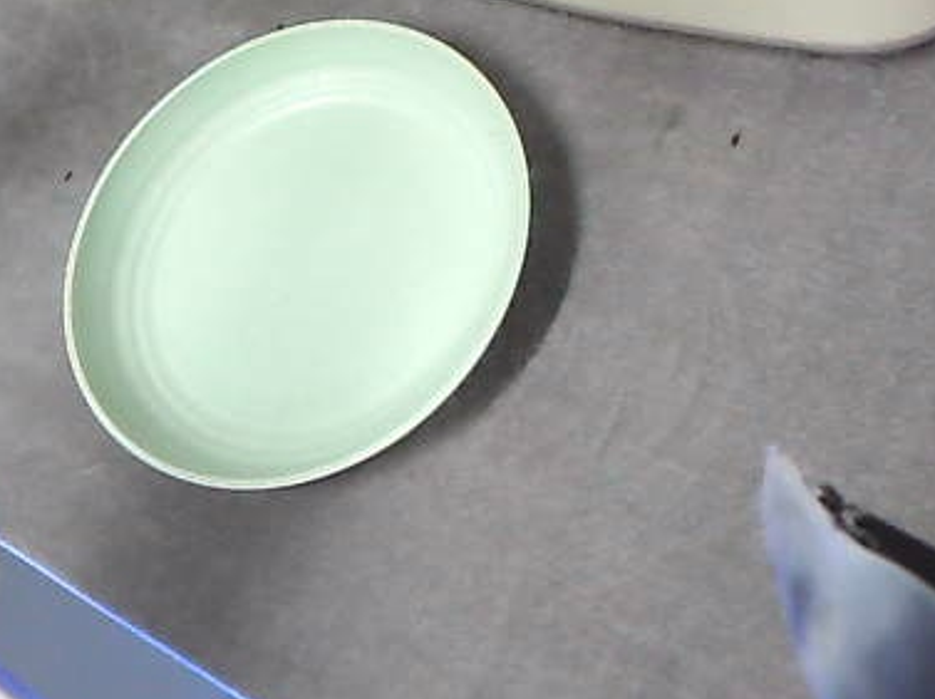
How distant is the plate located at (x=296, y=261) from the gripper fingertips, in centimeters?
Measured from the fingertips, the plate located at (x=296, y=261) is 32.0 cm away.
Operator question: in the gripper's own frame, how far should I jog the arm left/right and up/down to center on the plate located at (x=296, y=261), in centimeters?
The in-plane displacement from the gripper axis to the plate located at (x=296, y=261) amounts to 3.7 cm to the left and 8.2 cm down.
